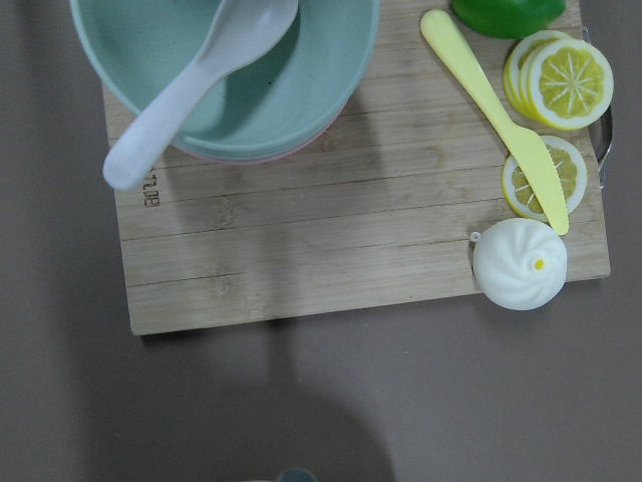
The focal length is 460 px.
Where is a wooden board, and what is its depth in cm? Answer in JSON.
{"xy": [359, 221], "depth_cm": 31.9}
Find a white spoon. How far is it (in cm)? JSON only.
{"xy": [246, 27], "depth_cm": 24.7}
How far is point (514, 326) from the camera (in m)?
0.328
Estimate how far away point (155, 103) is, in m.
0.203
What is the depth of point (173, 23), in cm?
25.1
